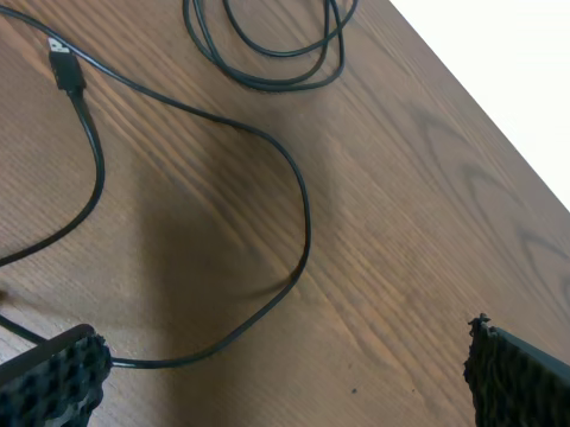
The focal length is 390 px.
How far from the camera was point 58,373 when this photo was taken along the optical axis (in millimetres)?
76

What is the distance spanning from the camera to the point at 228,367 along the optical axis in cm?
28.1

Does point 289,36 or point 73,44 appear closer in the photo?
point 73,44

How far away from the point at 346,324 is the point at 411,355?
77mm

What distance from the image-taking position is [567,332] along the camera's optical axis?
18.26 inches

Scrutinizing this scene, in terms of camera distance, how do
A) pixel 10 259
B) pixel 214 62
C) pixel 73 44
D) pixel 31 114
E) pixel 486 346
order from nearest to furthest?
pixel 486 346, pixel 10 259, pixel 31 114, pixel 73 44, pixel 214 62

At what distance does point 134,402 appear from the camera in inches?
9.88

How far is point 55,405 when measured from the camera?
0.076 metres

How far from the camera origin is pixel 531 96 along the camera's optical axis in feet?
1.459

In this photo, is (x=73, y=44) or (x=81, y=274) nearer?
(x=81, y=274)

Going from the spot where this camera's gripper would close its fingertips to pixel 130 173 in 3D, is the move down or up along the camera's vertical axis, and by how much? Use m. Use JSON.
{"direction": "up", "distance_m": 0.063}

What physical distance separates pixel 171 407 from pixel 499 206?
41.4 cm

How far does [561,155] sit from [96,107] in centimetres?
52.2

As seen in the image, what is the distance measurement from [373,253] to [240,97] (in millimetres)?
186

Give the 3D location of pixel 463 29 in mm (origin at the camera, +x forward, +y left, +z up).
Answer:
(433, -204, 210)

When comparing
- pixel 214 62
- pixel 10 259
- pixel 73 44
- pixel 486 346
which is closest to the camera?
pixel 486 346

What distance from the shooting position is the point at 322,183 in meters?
0.353

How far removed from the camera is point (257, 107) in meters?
0.341

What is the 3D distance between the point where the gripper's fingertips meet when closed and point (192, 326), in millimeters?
199

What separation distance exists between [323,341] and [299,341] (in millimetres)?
22

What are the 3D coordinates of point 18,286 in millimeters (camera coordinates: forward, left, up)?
(238, 164, -45)

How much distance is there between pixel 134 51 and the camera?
0.996ft

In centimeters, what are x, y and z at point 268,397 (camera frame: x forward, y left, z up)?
(28.9, 1.2, -13.9)

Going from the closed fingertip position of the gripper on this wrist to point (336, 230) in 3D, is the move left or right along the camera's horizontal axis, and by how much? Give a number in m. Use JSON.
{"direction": "right", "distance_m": 0.046}

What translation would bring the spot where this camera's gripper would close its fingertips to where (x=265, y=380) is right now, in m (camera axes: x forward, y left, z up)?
(0.196, 0.015, -0.092)

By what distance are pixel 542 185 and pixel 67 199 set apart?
55.2 cm
